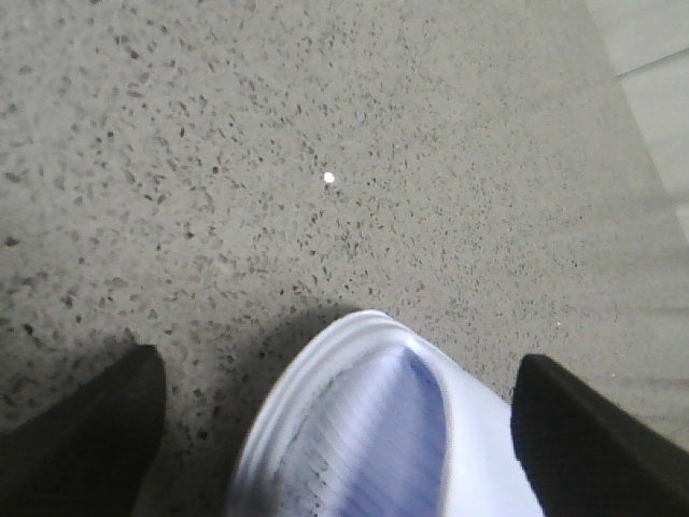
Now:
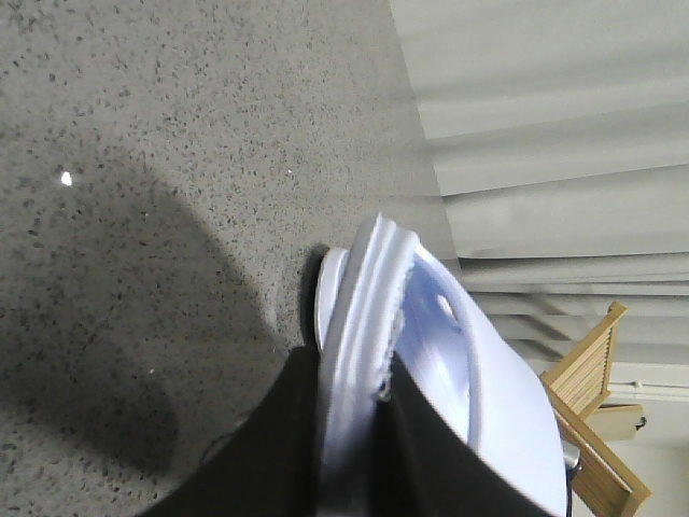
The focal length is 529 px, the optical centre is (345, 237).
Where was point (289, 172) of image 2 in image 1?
[558, 325]
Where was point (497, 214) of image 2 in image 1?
out of view
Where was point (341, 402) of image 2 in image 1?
moved
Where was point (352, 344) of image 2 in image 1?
moved
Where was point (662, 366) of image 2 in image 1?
out of view
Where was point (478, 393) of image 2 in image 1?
moved
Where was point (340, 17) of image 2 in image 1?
[589, 146]
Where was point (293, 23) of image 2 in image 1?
[548, 169]
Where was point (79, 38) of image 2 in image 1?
[388, 250]
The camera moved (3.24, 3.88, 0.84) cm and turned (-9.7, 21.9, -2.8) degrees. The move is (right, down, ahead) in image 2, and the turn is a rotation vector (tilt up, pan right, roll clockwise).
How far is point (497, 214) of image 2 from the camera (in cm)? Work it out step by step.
Match in image 1: out of view, so can't triangulate
Depth ≈ 87.8 cm
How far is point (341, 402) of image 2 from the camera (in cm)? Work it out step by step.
Match in image 1: it moved, so can't triangulate
Depth ≈ 9.2 cm
